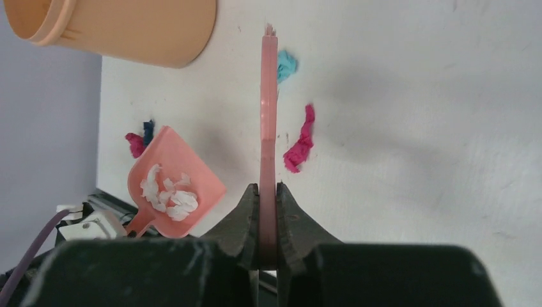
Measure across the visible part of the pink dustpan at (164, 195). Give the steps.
Real size ≈ 13.7 cm
Endpoints: (134, 165), (195, 225)
Size in the image = √((195 - 134)² + (225 - 165)²) = 86 px
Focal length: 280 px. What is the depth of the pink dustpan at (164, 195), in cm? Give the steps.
Depth = focal length · real size / size in the image = 280 · 13.7 / 86 = 44.6 cm
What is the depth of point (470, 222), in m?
0.311
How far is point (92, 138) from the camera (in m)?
0.789
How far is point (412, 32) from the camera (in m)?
0.335
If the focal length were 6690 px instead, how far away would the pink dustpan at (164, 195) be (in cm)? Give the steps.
Depth = focal length · real size / size in the image = 6690 · 13.7 / 86 = 1065.7 cm
